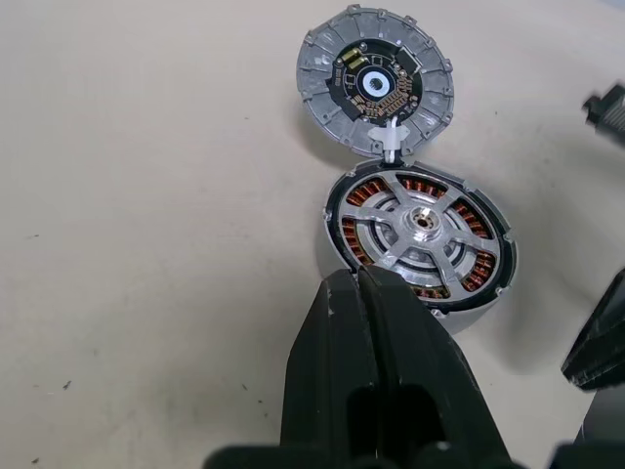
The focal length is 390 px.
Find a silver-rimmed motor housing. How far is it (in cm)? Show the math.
Position in the image: (337, 210)
Edge pixels: (333, 188), (512, 277)
Size in pixels = sqrt((512 - 333)^2 + (277 - 188)^2) = 200 px
Physical size: about 8.2 cm
Distance = focal length * physical size / size in pixels = 390 * 8.2 / 200 = 16.0 cm
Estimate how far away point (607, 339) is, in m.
0.12
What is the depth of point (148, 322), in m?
0.15
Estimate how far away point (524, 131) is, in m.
0.27
